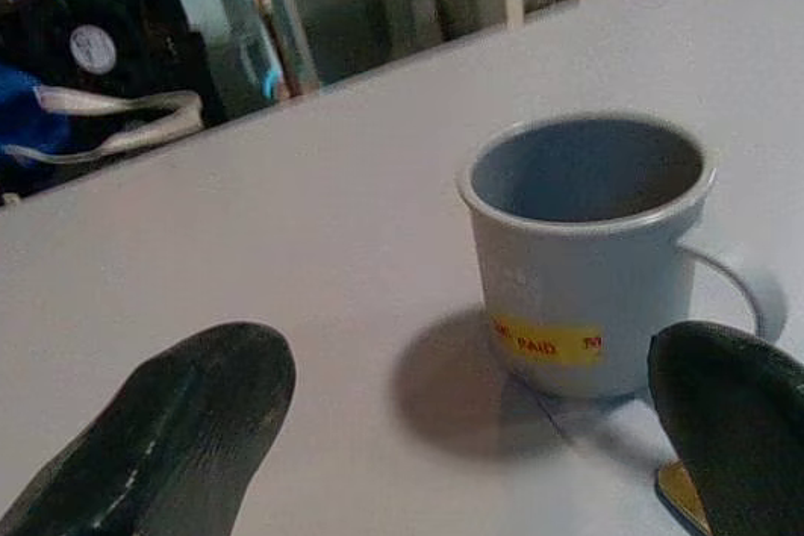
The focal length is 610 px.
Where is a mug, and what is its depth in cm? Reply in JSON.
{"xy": [592, 249], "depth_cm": 17.5}
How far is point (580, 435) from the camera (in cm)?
20.5
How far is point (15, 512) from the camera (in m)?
0.058
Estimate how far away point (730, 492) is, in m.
0.082
